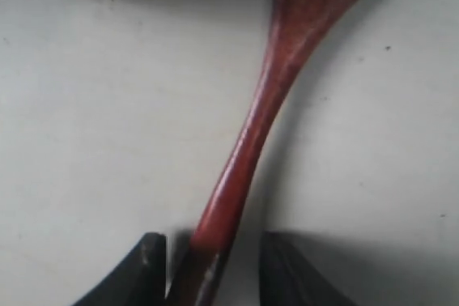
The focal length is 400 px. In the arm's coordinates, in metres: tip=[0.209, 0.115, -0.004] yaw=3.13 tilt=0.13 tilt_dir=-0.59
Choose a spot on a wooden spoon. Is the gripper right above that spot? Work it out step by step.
Wooden spoon: at (309, 3)
Going straight down, the gripper lands at: (215, 261)
Offset right in the image: about 0.022 m
Offset up in the image: about 0.073 m
Image right, in the arm's axes = (cos(yaw), sin(yaw)) = (cos(3.13), sin(3.13)) = (-1.000, 0.012)
Image up, in the arm's axes = (-sin(yaw), cos(yaw)) = (-0.012, -1.000)
Move = offset right * image right + offset up * image up = 0.022 * (-1.000, 0.012) + 0.073 * (-0.012, -1.000) = (-0.023, -0.073) m
Goal = tip + move = (0.209, 0.115) + (-0.023, -0.073) = (0.186, 0.042) m
Distance to move = sqrt((-0.023)^2 + (-0.073)^2) = 0.077 m
Lined up (within 0.02 m)? 0.077 >= 0.02, so no
